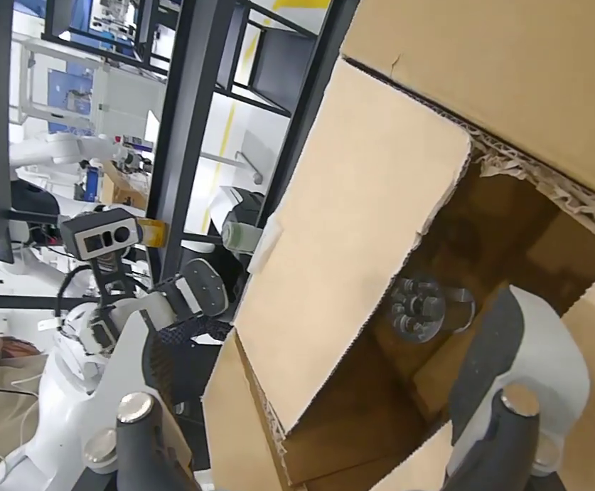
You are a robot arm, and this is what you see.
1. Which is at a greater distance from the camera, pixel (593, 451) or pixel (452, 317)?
Pixel (452, 317).
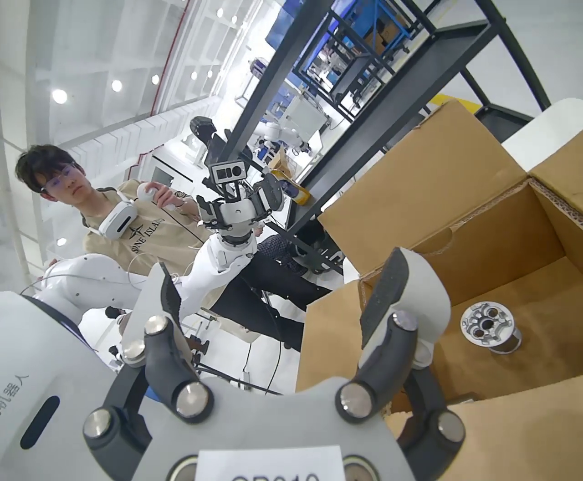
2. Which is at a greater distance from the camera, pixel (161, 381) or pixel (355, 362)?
Pixel (355, 362).
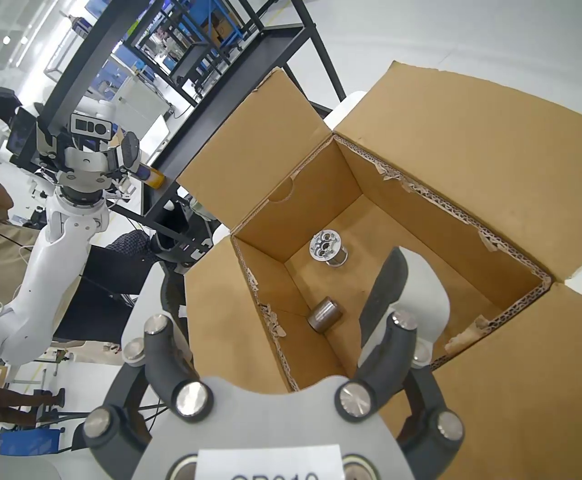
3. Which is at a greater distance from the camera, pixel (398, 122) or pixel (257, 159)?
Pixel (257, 159).
